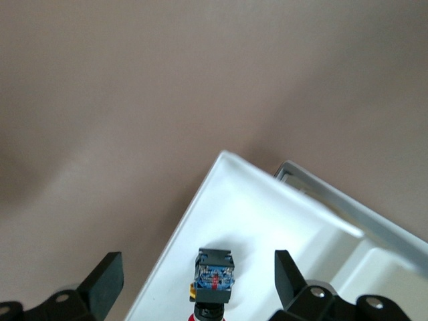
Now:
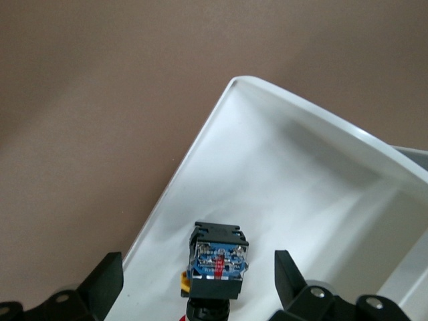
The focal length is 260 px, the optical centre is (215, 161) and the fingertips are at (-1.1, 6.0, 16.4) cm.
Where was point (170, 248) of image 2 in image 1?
[182, 266]
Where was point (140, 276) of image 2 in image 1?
[161, 286]
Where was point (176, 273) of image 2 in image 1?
[186, 284]
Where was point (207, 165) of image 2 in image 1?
[206, 211]
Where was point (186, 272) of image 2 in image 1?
[193, 284]
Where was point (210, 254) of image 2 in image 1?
[208, 273]
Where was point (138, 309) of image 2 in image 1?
[161, 309]
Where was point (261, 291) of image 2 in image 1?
[248, 296]
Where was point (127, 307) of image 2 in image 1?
[152, 307]
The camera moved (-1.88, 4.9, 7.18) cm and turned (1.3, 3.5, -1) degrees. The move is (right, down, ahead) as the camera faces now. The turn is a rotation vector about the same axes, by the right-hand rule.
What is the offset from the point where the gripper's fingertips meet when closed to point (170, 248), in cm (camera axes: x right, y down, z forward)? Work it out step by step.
Same point in image 1: (182, 266)
Lens distortion: small
Without the rotation = (182, 266) rotated by (-1.3, -3.5, 1) degrees = (163, 273)
Parallax in y = 273 - 248 = 25 px
Pixels from centre = 273 - 161 = 112 px
Depth = (focal length · move down - pixels from centre · move ahead) / parallax = (260 · 4.9 - 112 · 7.18) / 25 = (1274 - 804.16) / 25 = 469.84 / 25 = 18.8 cm
Right of the camera = (x - centre x) · depth / focal length = (170 - 215) · 18.8 / 260 = -3.3 cm
Down from the camera = (y - centre y) · depth / focal length = (248 - 161) · 18.8 / 260 = 6.3 cm
Offset = (right, down, depth) - fingertips = (-3.3, 6.3, 18.8) - (-1.1, 6.0, 16.4) = (-2.2, 0.3, 2.4) cm
Between the fingers? no
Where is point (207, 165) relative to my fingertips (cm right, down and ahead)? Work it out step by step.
Same point in image 1: (206, 211)
Lens distortion: small
Without the rotation = (206, 211) rotated by (-1.3, -3.5, 1) degrees = (189, 217)
Parallax in y = 217 - 165 = 52 px
Pixels from centre = 217 - 161 = 56 px
Depth = (focal length · move down - pixels from centre · move ahead) / parallax = (260 · 4.9 - 56 · 7.18) / 52 = (1274 - 402.08) / 52 = 871.92 / 52 = 16.8 cm
Right of the camera = (x - centre x) · depth / focal length = (207 - 215) · 16.8 / 260 = -0.5 cm
Down from the camera = (y - centre y) · depth / focal length = (165 - 161) · 16.8 / 260 = 0.3 cm
Offset = (right, down, depth) - fingertips = (-0.5, 0.3, 16.8) - (-1.1, 6.0, 16.4) = (0.6, -5.7, 0.4) cm
Between the fingers? no
